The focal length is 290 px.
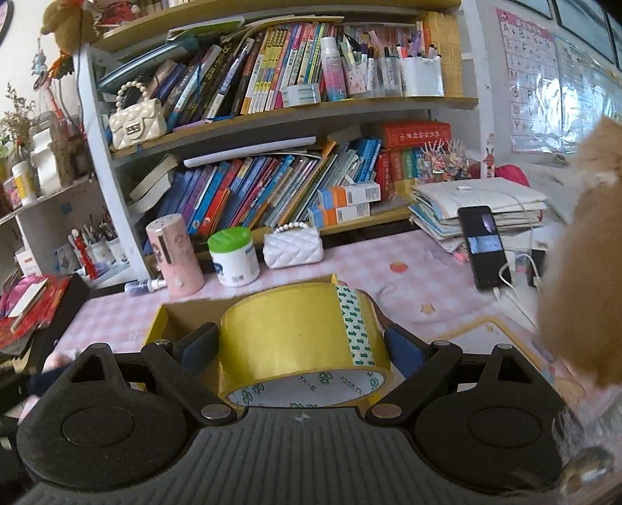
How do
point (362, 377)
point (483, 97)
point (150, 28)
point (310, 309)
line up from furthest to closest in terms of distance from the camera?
1. point (483, 97)
2. point (150, 28)
3. point (362, 377)
4. point (310, 309)

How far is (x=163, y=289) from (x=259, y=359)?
60.4 centimetres

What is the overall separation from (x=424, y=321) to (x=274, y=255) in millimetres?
325

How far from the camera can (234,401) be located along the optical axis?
0.377 ft

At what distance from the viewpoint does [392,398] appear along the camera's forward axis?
62mm

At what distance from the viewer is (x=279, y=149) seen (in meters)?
0.64

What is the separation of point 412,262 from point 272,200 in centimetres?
36.2

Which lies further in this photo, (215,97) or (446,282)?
(215,97)

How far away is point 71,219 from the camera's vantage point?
800mm

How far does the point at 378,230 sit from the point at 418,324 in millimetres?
362

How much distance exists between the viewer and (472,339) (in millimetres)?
362

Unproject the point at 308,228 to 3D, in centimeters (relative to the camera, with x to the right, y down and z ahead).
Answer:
(1.9, -7.0, 67.9)

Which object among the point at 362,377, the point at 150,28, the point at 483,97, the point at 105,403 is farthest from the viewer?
the point at 483,97

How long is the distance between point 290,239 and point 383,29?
59.0cm

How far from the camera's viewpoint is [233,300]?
1.196ft

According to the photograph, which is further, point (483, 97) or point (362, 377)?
point (483, 97)

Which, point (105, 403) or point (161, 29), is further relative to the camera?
point (161, 29)

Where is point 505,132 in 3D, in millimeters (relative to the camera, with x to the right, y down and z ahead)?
(857, -526, 905)

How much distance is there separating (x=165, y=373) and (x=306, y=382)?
0.08 metres

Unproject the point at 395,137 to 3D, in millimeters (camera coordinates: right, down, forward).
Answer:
(253, -319, 691)

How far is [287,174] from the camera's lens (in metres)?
0.68

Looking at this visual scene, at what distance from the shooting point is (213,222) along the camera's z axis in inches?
27.00

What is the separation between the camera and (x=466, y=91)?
1.928ft
